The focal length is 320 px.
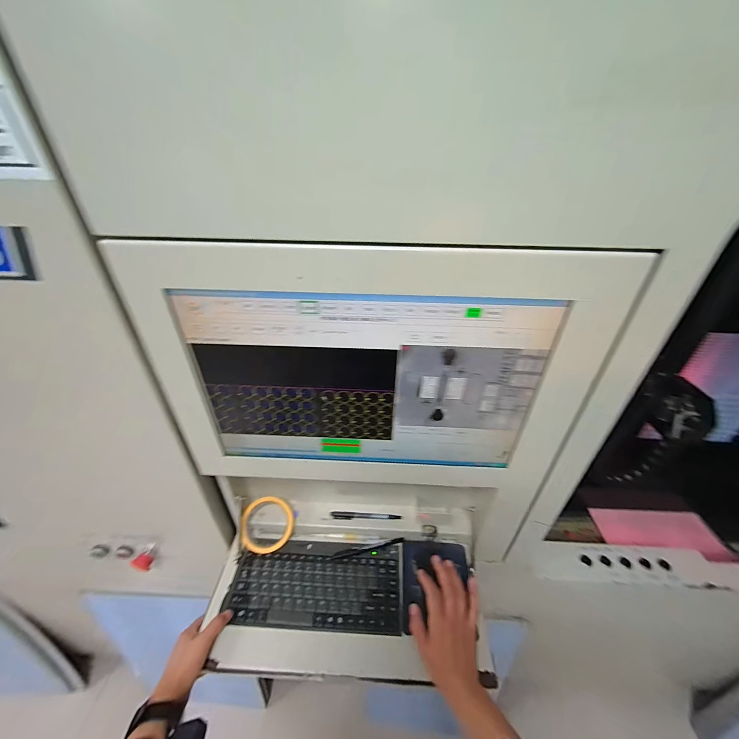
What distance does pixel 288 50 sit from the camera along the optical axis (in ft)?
1.579

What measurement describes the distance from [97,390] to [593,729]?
201.5 centimetres

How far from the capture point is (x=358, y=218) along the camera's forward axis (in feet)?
2.140

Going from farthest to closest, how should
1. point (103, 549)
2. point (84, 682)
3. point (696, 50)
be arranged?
point (84, 682) > point (103, 549) > point (696, 50)

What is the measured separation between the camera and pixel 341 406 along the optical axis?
1.323 feet

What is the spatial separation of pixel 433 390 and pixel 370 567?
39.3cm

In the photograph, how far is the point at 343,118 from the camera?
1.847ft

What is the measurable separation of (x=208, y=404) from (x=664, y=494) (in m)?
1.382

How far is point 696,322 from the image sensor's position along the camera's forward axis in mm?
597

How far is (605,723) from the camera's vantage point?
108.4cm

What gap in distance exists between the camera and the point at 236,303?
0.331 meters

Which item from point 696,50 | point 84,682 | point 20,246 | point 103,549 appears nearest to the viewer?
point 20,246

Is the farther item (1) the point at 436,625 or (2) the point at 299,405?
(1) the point at 436,625

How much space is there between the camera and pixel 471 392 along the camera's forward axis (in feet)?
1.260

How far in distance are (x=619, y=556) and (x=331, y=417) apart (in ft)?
2.324

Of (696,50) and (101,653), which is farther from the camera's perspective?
(101,653)

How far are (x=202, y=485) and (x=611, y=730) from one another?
5.247 ft

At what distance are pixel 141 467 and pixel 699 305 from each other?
168.8cm

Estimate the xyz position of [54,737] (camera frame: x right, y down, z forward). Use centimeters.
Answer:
(-95.9, 112.2, 96.5)

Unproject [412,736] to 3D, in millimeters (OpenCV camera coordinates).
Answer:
(128, 1084, 934)

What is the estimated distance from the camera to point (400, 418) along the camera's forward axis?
1.345ft

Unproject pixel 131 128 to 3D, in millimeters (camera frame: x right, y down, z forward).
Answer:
(-250, -252, 331)
